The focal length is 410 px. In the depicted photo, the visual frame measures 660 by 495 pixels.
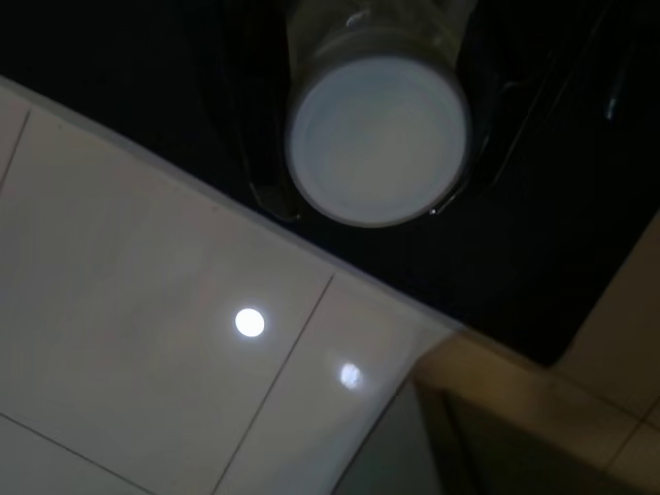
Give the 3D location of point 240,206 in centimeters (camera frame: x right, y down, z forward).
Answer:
(-15.8, -8.6, 73.4)

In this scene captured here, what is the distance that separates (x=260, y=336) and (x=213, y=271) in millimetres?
151

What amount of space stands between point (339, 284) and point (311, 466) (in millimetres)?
391

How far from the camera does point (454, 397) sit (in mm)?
745

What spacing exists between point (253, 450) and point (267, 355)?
21.2 centimetres

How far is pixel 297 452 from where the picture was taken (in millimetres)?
828

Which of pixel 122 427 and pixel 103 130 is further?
pixel 122 427

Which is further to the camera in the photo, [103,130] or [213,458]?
[213,458]

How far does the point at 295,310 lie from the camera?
767 millimetres

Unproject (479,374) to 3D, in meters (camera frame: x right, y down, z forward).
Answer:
(0.286, 0.229, 0.780)

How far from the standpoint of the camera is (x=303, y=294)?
76.0 cm

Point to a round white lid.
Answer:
(375, 140)

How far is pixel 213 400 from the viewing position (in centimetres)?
81.3

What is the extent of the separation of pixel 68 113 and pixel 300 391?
661 millimetres

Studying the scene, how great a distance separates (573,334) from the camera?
0.77 metres

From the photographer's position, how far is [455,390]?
78.7cm

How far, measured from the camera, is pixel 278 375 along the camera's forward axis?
797mm
